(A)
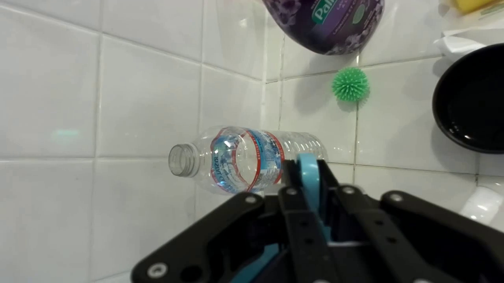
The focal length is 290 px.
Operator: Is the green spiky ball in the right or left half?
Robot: Right.
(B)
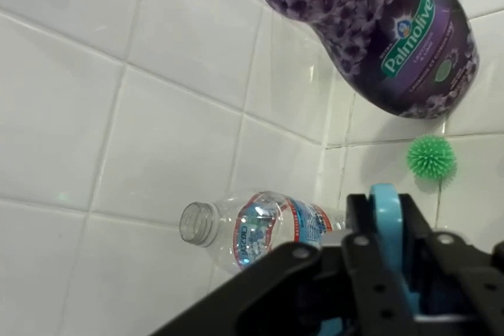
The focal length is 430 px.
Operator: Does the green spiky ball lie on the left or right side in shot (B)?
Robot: Right.
